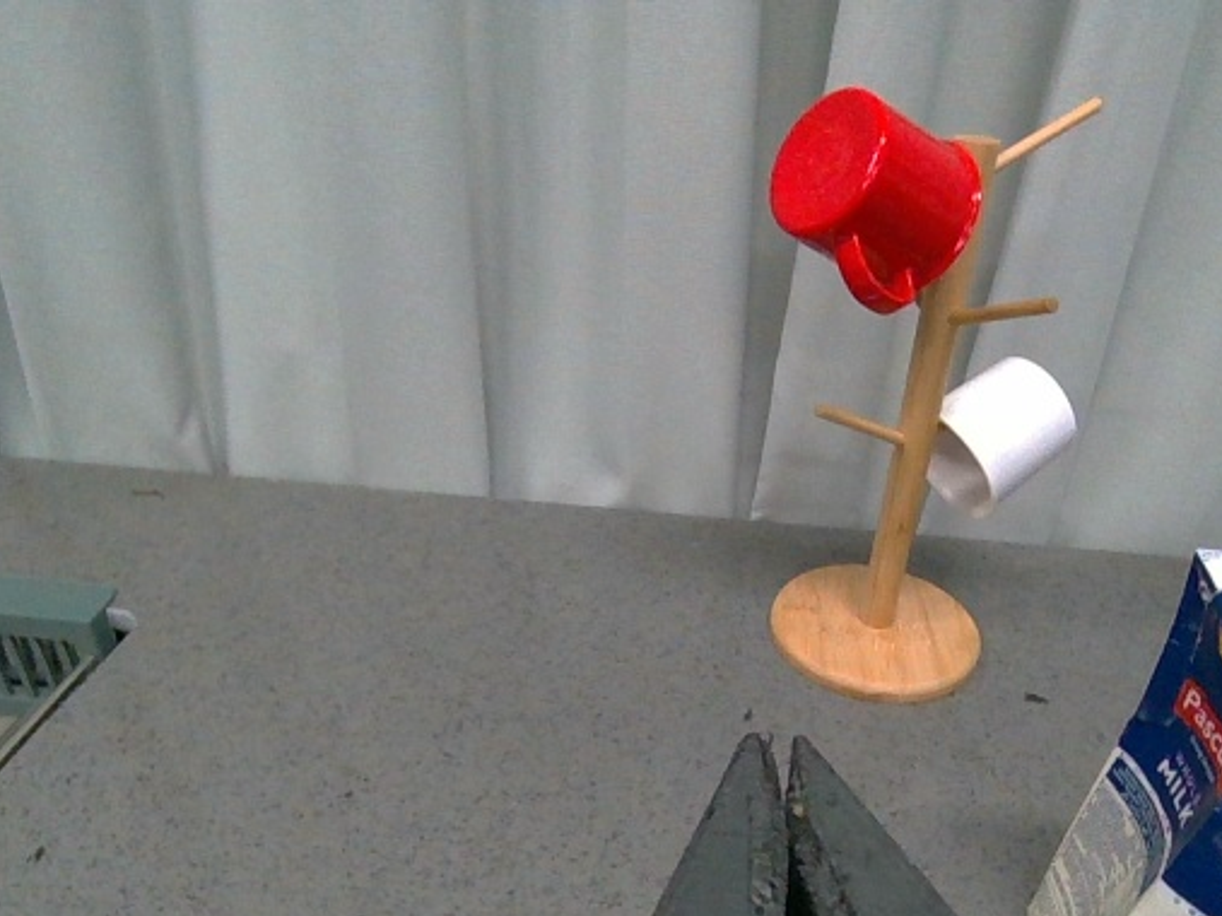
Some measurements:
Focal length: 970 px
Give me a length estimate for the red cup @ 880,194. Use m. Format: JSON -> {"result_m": 0.093}
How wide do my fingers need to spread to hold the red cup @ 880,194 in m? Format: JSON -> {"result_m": 0.066}
